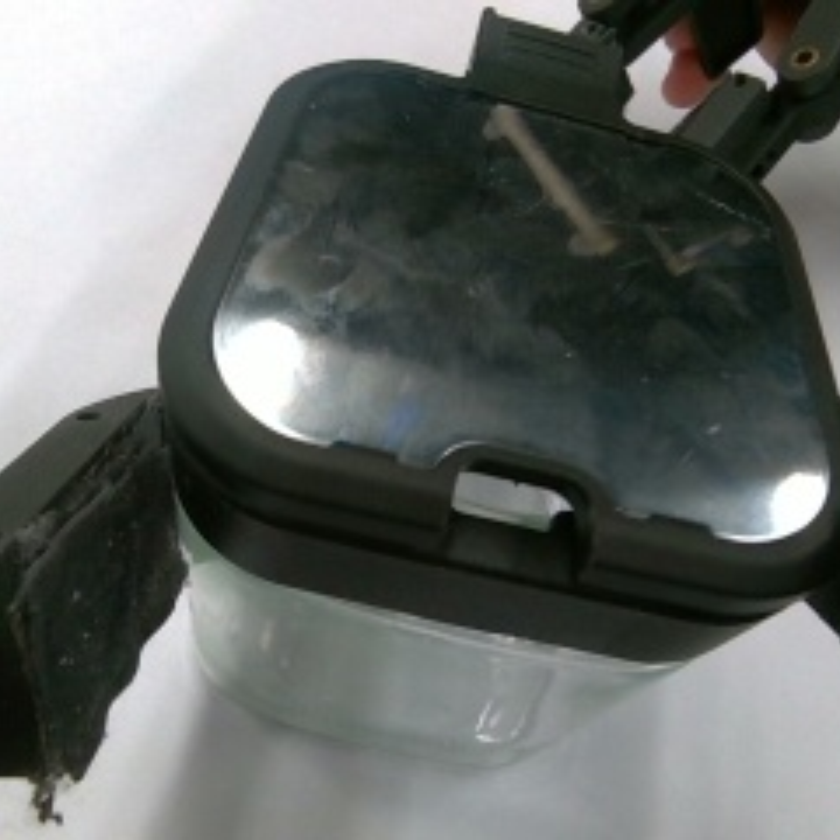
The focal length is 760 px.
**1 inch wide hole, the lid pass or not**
No.

